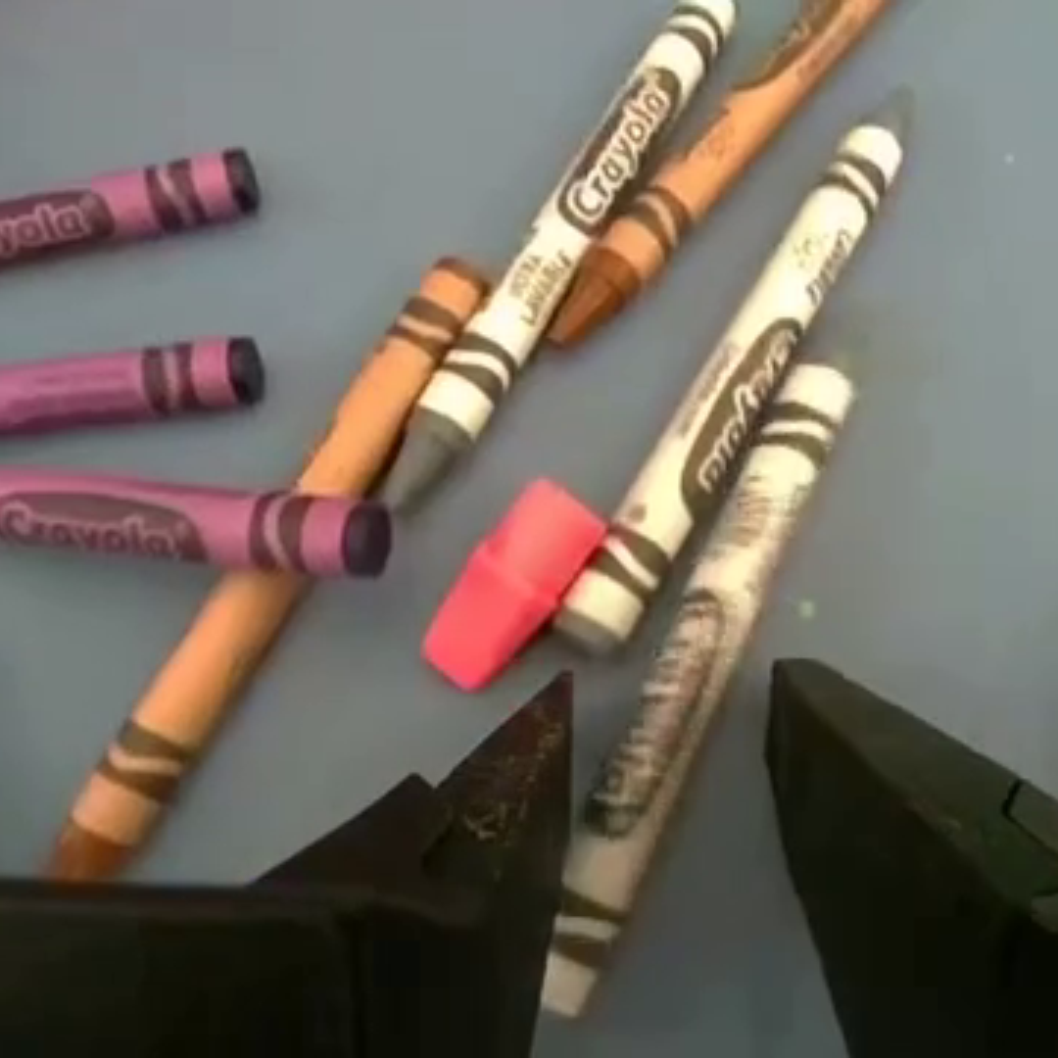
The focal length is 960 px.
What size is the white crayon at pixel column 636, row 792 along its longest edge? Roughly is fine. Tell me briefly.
Roughly 78mm.
